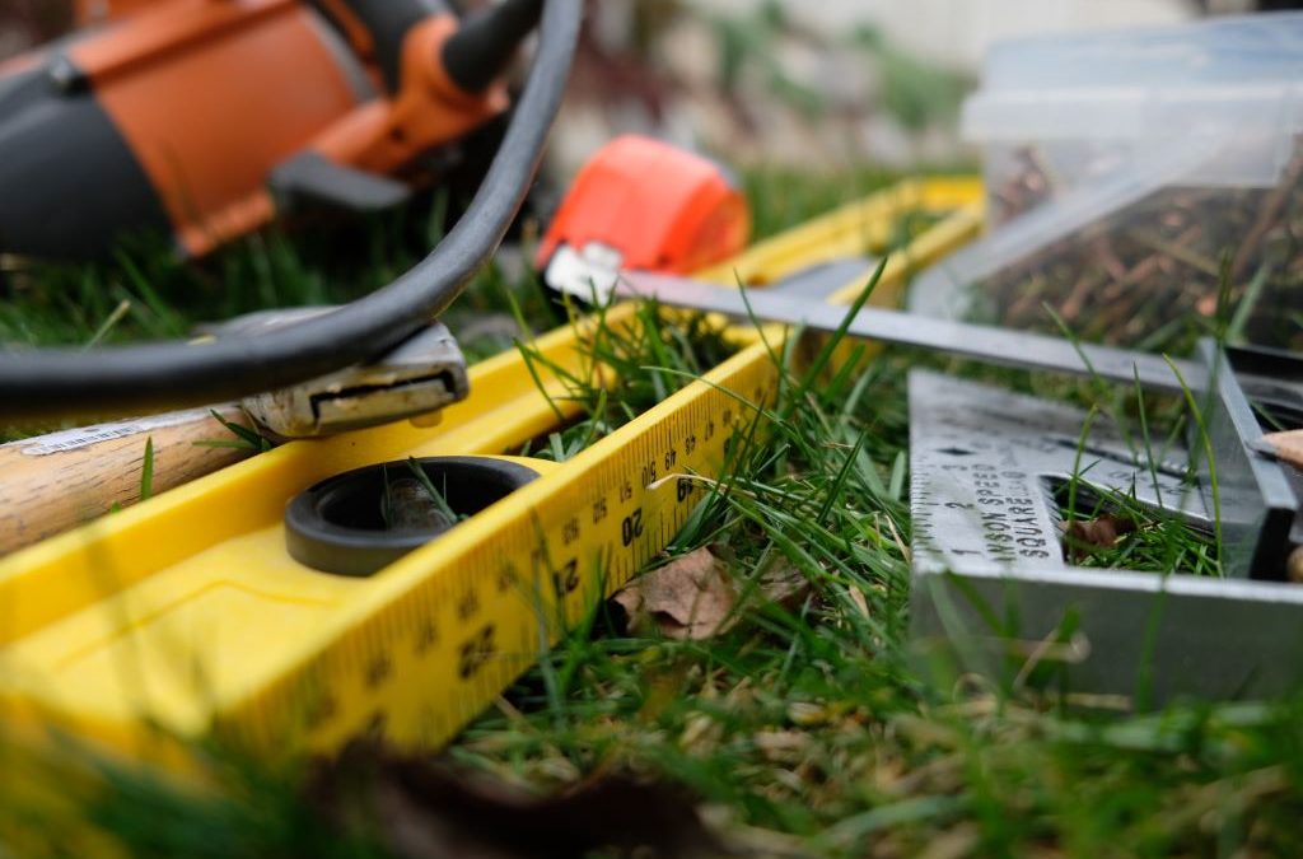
### Camera-wise, the surface at (99, 401) or the black rubber grommet on level seen at (359, 508), which is closer?
the surface at (99, 401)

### Depth to the fallen leaf on grass seen at (703, 596), please.
~0.285m

### Can you estimate how far the fallen leaf on grass seen at (703, 596) is from the black rubber grommet on level seen at (359, 508)?
~0.068m

